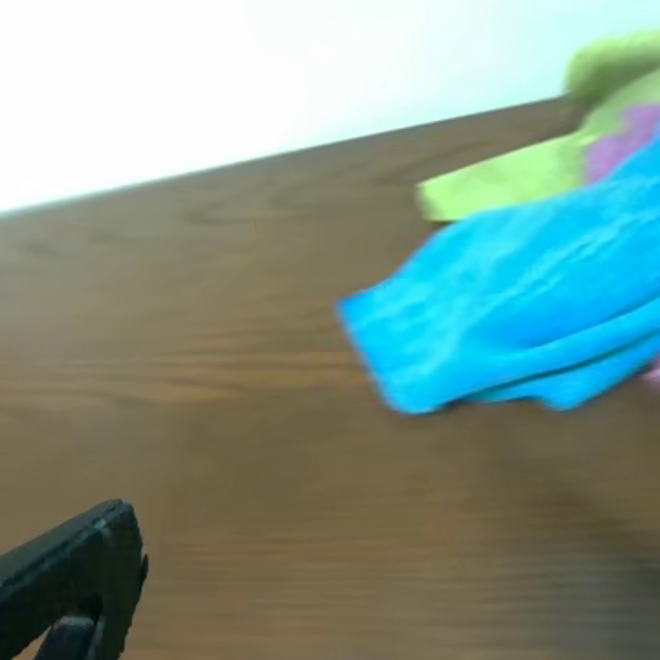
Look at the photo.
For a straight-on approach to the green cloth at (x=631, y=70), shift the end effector 0.154 m right and 0.062 m up.
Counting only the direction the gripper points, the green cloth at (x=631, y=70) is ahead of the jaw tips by 0.409 m.
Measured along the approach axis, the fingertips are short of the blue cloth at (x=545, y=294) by 0.203 m.
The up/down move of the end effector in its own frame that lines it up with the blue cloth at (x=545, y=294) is 0.036 m down.
